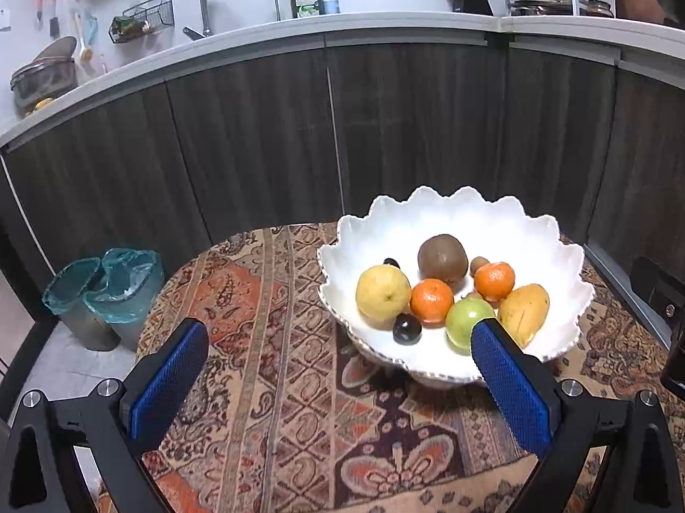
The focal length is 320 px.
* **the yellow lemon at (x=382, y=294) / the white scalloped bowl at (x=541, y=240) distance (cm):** 21.1
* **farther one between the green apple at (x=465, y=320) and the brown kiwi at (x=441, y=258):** brown kiwi
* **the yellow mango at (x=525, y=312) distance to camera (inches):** 10.1
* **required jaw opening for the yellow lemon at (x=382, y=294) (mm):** 51
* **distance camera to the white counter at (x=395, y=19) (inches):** 23.1
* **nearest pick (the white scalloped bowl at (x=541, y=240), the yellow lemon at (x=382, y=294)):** yellow lemon
